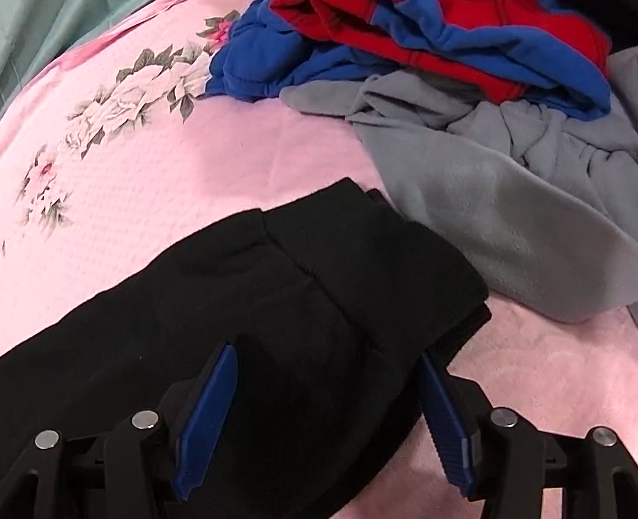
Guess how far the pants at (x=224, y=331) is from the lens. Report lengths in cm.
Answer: 13.7
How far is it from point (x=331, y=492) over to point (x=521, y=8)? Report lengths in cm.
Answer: 20.3
